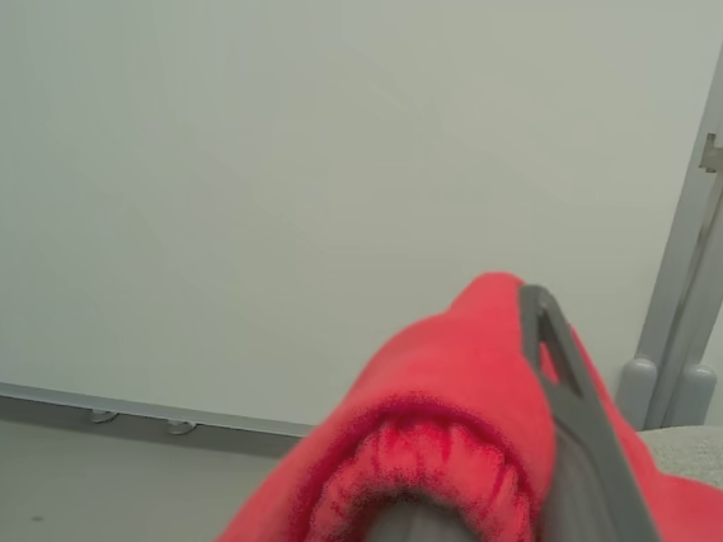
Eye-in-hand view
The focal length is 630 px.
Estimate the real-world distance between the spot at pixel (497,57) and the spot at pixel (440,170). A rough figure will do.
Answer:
5 inches
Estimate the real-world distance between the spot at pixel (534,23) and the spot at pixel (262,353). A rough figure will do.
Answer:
19 inches
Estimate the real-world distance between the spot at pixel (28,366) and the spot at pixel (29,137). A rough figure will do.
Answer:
11 inches
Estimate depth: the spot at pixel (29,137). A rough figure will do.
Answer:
28 inches
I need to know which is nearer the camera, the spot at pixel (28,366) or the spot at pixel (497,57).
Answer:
The spot at pixel (497,57)
